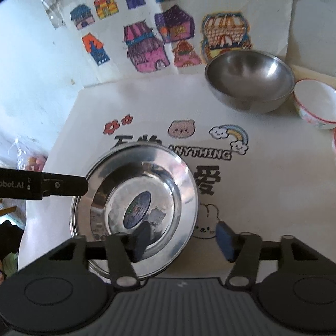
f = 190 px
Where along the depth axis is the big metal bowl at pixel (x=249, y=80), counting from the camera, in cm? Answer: Looks like 24.4 centimeters.
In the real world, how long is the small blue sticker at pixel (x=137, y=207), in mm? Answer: Best guess, 53 millimeters.
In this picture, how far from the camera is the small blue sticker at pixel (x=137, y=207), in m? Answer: I'd estimate 0.230 meters.
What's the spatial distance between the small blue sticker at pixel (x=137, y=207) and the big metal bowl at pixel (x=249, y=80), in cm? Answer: It comes to 23.8 centimeters.
